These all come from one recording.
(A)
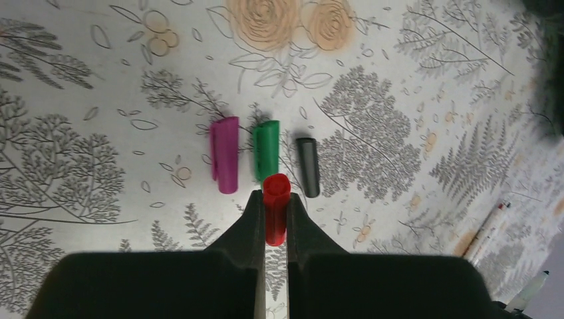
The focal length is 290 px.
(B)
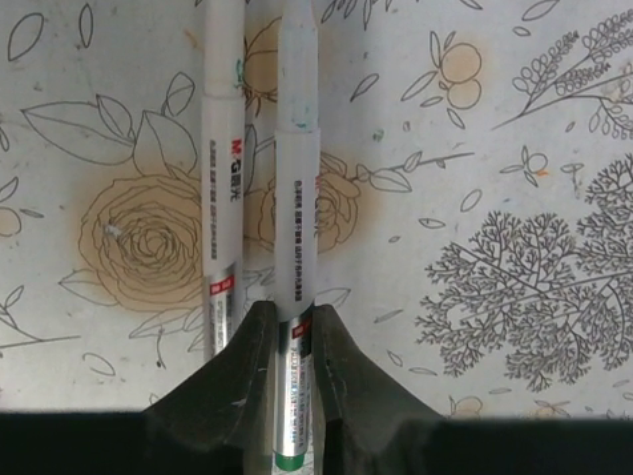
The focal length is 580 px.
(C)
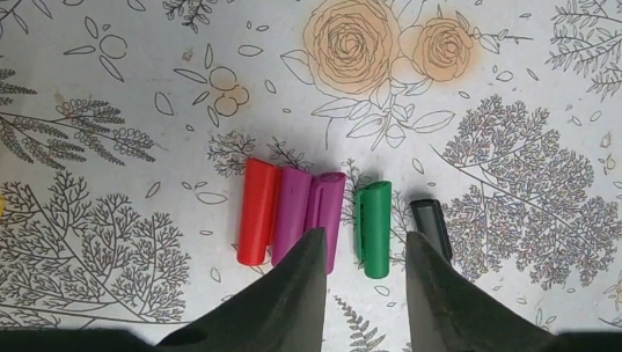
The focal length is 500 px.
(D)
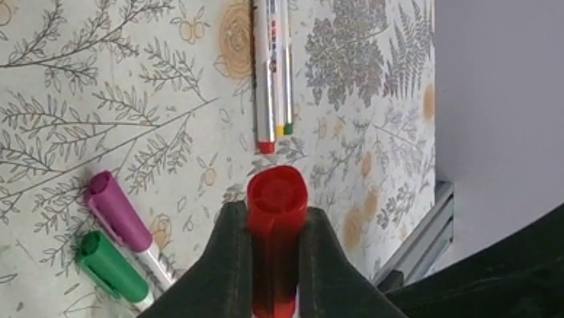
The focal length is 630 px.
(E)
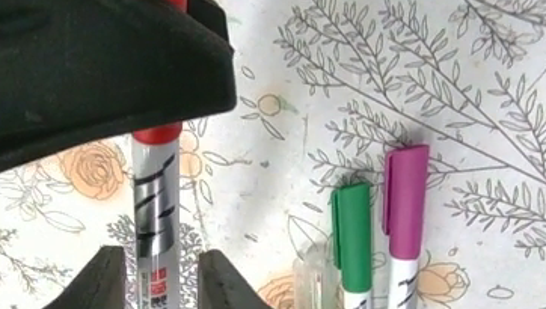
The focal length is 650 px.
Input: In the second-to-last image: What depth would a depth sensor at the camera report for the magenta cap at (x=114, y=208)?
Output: 256 mm
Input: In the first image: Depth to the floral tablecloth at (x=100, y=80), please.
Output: 118 mm
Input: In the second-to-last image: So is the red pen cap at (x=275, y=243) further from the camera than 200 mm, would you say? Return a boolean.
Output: False
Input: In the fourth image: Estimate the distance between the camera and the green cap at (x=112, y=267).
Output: 258 mm
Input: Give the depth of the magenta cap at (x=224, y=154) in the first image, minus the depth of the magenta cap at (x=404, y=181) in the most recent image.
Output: -89 mm
